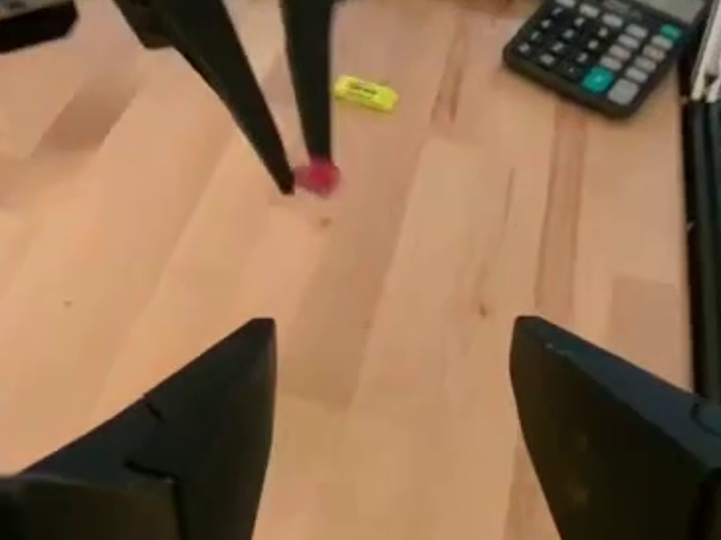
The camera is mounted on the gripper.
Going by depth from the camera, is the surface at (300, 493) the nearer one relative to the surface at (615, 8)? (yes/no)
Answer: Yes
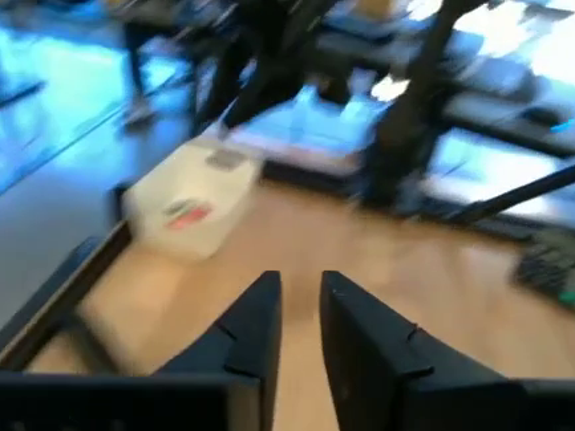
Going by depth from the camera, is the surface at (454, 247) the nearer one relative to the surface at (27, 112)? (yes/no)
Answer: Yes
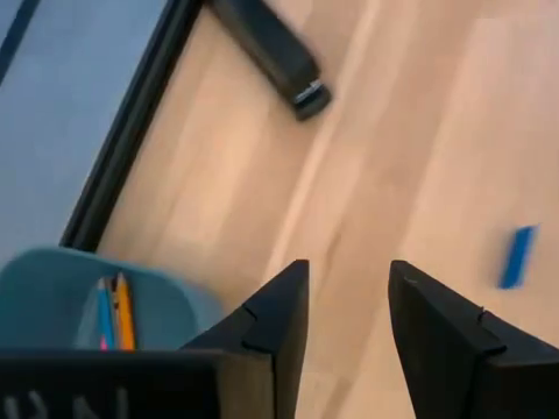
Going by depth from the camera, is the surface at (441, 194) the nearer one relative to the surface at (223, 127)? (yes/no)
Answer: Yes
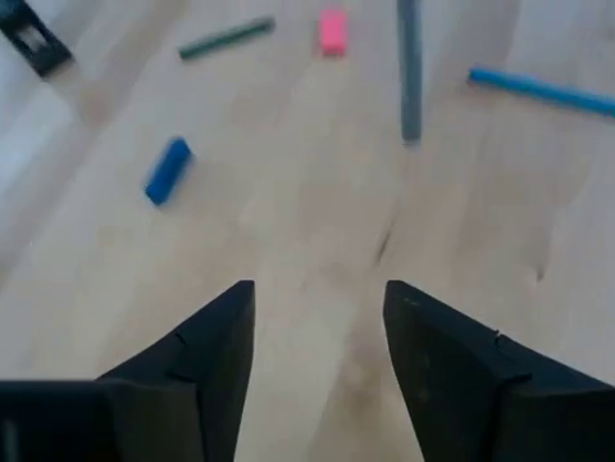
Going by depth from the camera, is the surface at (78, 84) the nearer one relative to the surface at (573, 148)? (yes/no)
Answer: No
